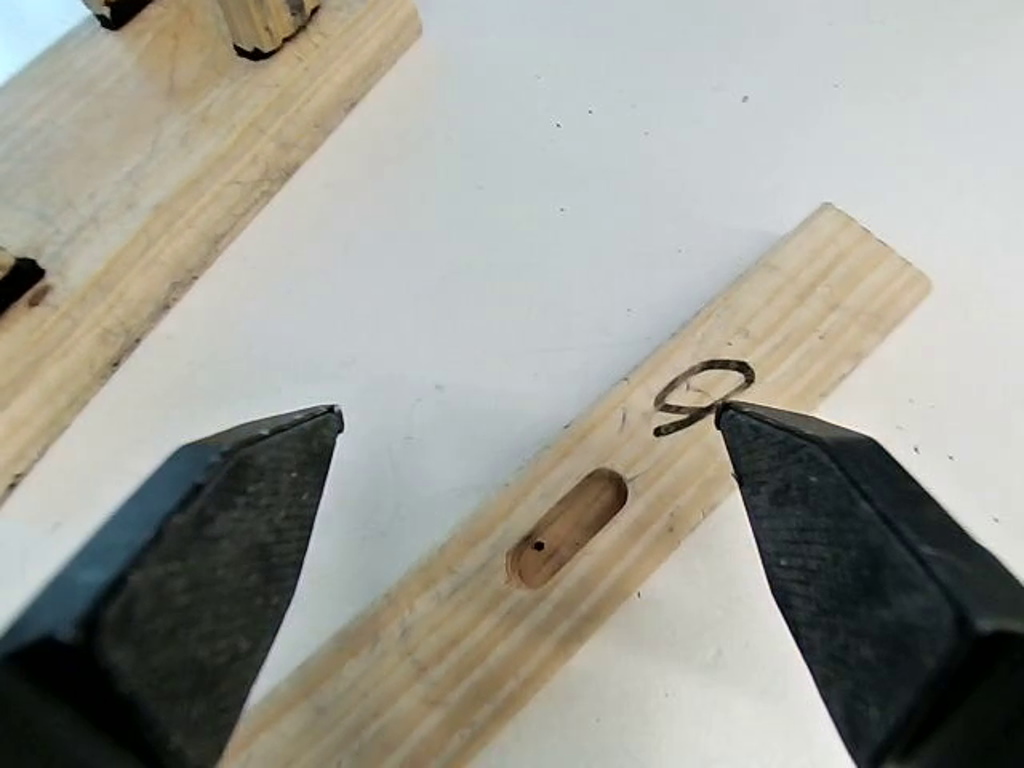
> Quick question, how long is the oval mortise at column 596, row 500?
3.4 cm
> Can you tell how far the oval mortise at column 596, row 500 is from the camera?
11.2 cm
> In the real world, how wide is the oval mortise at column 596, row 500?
1.1 cm
